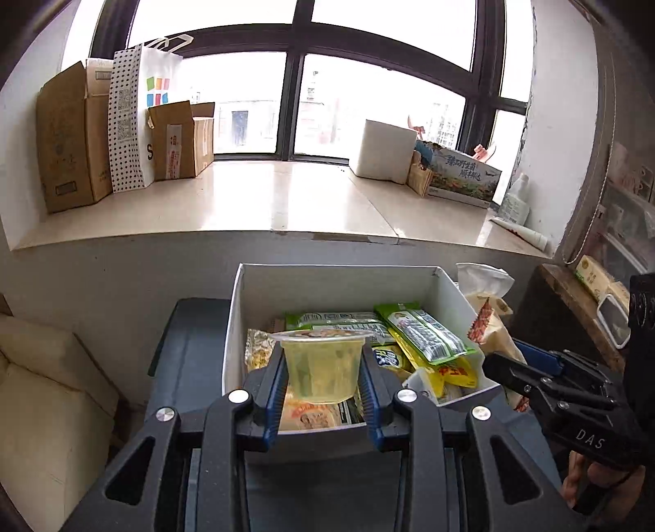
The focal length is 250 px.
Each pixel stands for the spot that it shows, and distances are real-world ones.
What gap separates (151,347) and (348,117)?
92.2 cm

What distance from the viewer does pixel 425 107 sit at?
73.2 cm

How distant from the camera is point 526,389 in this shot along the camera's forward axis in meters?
0.106

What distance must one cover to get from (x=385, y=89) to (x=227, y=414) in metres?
0.993

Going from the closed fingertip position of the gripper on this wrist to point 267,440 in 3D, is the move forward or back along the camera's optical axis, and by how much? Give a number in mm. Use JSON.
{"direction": "back", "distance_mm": 63}

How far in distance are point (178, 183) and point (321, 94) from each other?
554 millimetres

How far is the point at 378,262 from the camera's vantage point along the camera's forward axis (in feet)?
1.365

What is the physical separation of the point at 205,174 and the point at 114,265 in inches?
14.54

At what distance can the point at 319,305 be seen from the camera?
0.352 meters

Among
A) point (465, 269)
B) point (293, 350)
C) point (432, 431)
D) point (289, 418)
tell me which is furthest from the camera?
point (465, 269)

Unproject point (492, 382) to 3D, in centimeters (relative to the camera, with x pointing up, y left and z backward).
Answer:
(-11.6, -19.9, -23.1)

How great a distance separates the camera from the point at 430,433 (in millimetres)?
59

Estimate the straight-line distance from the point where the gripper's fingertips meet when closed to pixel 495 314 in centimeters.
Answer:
14.0

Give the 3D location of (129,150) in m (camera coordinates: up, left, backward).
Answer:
(0.327, 0.473, -0.413)

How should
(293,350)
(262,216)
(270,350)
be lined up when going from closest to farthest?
(293,350)
(270,350)
(262,216)

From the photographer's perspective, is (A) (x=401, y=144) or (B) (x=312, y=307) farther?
(A) (x=401, y=144)

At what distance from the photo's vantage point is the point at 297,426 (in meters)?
0.182

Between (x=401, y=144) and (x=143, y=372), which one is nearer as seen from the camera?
(x=143, y=372)

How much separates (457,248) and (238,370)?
419 millimetres

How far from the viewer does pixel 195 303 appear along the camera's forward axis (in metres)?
0.396

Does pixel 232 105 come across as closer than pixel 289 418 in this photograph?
No

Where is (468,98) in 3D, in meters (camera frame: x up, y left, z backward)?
(0.743, -0.582, -0.675)

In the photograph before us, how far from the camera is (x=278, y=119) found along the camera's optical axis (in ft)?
2.284

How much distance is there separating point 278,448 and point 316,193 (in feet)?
1.571

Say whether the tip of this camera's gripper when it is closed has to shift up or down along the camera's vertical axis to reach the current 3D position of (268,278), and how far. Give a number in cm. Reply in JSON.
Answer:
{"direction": "up", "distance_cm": 4.2}

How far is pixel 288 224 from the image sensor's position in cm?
37.8

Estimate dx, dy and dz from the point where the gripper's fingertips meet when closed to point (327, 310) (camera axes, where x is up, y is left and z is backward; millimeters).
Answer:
(-4, -6, -231)
